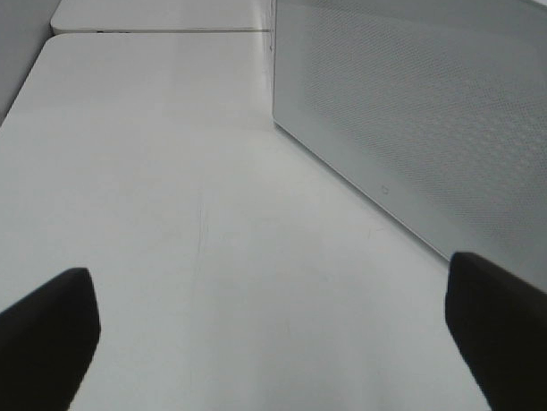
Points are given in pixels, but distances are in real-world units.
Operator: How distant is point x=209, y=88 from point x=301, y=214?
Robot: 25.3cm
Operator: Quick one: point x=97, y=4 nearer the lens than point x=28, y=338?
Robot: No
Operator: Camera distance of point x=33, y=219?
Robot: 46.7cm
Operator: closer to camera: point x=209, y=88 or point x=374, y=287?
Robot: Point x=374, y=287
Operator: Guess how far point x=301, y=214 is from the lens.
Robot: 47.2cm
